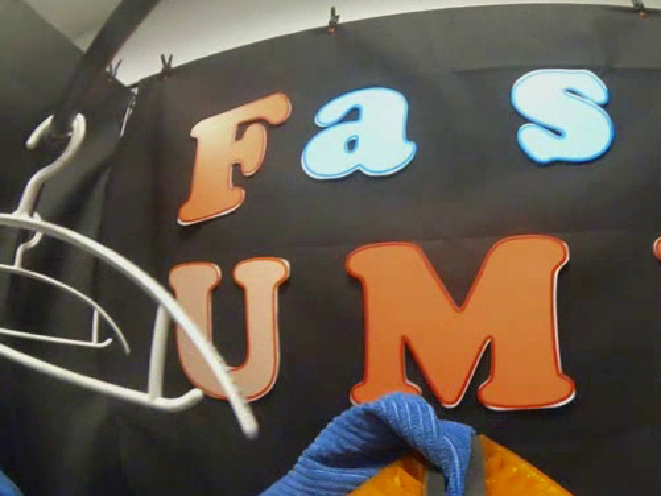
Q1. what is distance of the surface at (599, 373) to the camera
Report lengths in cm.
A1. Around 51.5 centimeters.

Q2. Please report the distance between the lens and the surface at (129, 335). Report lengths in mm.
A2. Around 929 millimeters.

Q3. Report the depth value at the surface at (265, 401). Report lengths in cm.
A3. Around 74.7 centimeters.

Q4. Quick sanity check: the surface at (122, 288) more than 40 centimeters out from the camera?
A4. Yes.

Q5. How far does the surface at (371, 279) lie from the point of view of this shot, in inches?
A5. Around 28.7 inches.

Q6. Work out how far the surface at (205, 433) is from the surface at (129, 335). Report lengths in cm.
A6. Around 32.3 centimeters.

